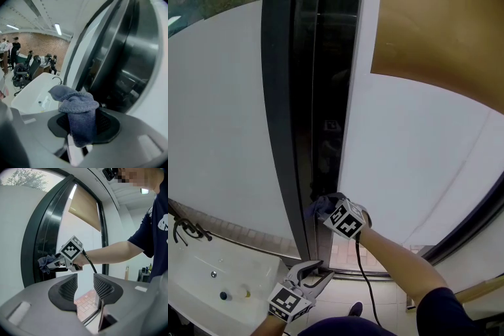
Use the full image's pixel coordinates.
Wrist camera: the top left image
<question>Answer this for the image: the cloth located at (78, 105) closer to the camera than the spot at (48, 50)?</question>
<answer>yes</answer>
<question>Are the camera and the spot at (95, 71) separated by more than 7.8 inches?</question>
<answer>no</answer>
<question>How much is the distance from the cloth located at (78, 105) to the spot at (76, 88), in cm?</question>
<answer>8.7 centimetres</answer>
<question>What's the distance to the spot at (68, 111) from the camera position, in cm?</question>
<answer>7.2 centimetres</answer>
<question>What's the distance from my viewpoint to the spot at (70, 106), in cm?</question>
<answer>7.5 centimetres</answer>
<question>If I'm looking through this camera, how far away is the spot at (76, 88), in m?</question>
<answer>0.157 metres</answer>
